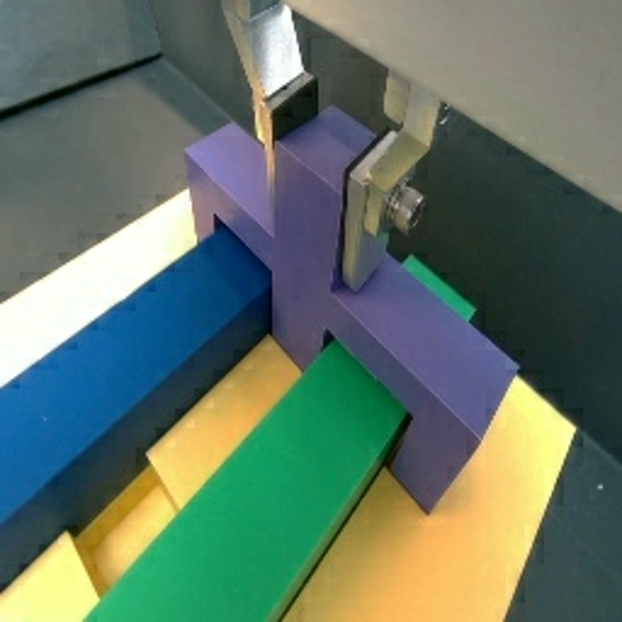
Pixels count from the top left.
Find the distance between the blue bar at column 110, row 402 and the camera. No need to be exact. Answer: 5 in
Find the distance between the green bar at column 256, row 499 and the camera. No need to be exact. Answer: 5 in
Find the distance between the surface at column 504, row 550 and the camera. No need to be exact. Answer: 6 in
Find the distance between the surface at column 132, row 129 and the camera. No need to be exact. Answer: 14 in
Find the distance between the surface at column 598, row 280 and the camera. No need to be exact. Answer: 9 in
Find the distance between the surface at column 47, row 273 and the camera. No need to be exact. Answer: 10 in
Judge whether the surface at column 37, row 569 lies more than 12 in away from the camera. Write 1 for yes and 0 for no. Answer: 0
